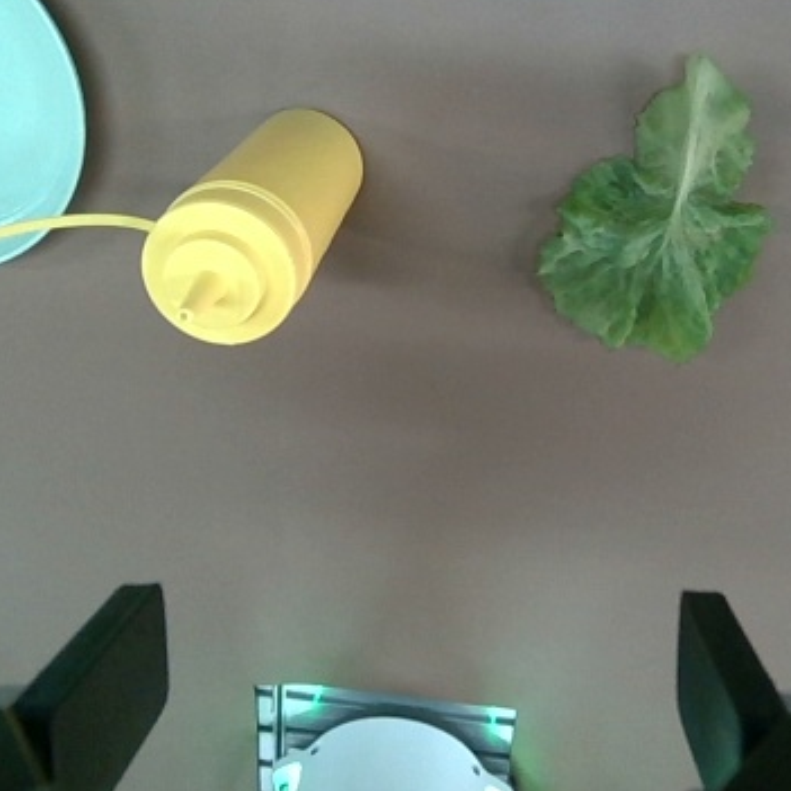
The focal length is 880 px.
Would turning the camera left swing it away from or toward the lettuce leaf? Away from
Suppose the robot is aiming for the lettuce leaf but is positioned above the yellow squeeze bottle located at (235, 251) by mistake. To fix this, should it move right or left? Right
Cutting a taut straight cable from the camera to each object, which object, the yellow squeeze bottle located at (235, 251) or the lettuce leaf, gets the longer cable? The lettuce leaf
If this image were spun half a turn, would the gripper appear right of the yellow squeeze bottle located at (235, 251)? No
